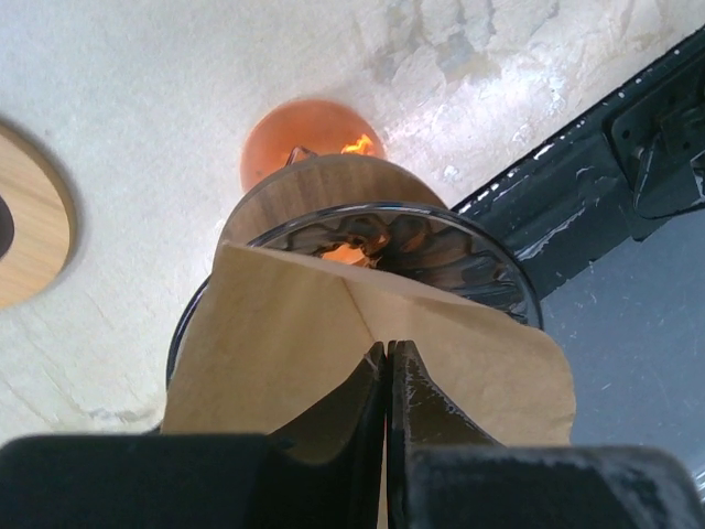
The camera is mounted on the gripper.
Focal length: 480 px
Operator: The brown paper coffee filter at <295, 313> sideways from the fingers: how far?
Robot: Roughly 22 millimeters to the left for the brown paper coffee filter at <295, 313>.
